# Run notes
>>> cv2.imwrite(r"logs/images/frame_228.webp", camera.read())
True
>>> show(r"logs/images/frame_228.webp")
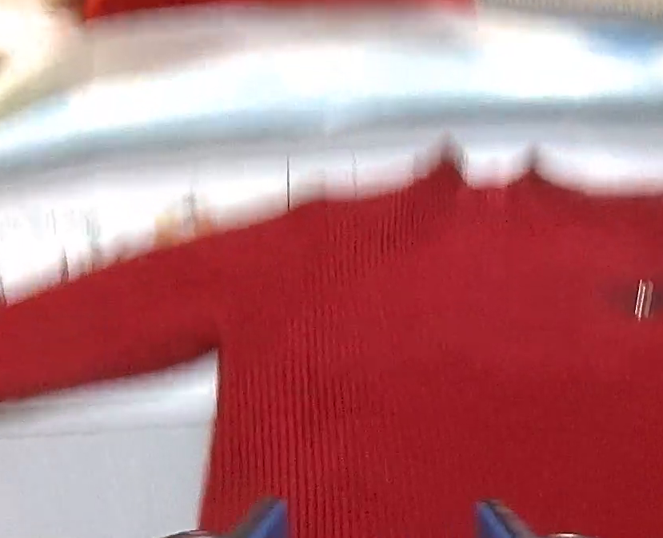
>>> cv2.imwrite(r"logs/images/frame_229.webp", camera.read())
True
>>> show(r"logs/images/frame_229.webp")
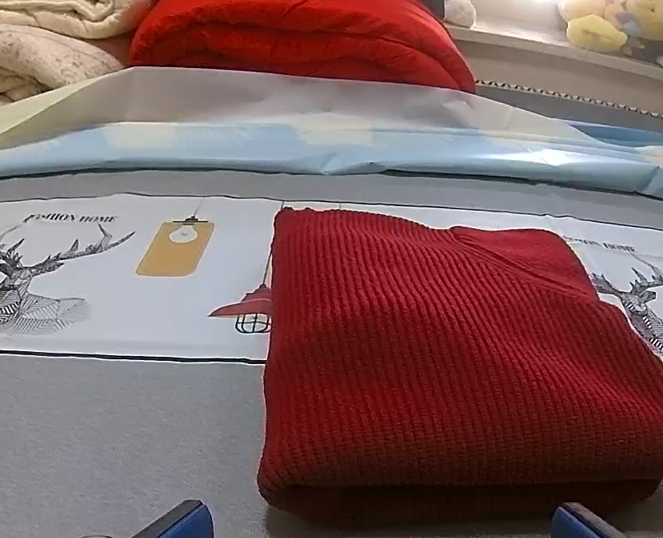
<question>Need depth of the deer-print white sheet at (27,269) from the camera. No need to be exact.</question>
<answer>About 56 cm.</answer>
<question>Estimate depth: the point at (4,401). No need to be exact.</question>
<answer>About 39 cm.</answer>
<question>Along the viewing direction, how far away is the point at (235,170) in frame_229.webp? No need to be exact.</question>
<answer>About 81 cm.</answer>
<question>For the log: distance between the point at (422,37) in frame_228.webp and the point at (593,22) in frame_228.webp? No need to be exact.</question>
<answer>About 49 cm.</answer>
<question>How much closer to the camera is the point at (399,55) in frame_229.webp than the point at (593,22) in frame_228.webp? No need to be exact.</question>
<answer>16 cm.</answer>
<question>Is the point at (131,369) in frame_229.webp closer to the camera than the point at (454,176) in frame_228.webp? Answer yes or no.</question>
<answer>Yes.</answer>
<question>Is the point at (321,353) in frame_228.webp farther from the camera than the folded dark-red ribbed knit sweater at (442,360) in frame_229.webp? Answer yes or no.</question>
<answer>Yes.</answer>
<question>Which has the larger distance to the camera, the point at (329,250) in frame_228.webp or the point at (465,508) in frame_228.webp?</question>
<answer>The point at (329,250) in frame_228.webp.</answer>
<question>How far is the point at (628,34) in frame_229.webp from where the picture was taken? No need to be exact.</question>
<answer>About 139 cm.</answer>
